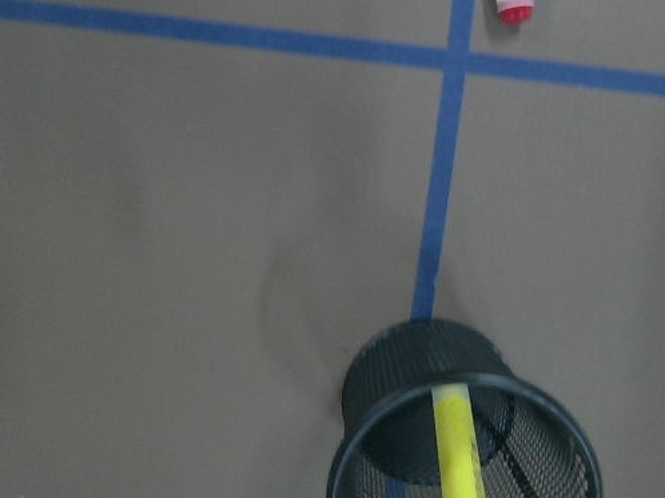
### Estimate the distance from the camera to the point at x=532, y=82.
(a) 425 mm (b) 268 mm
(b) 268 mm

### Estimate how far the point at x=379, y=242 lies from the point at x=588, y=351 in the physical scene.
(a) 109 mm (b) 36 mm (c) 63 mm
(a) 109 mm

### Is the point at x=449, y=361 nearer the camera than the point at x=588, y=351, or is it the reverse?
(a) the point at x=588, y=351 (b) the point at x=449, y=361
(b) the point at x=449, y=361

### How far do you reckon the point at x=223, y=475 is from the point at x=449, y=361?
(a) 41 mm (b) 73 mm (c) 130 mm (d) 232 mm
(c) 130 mm

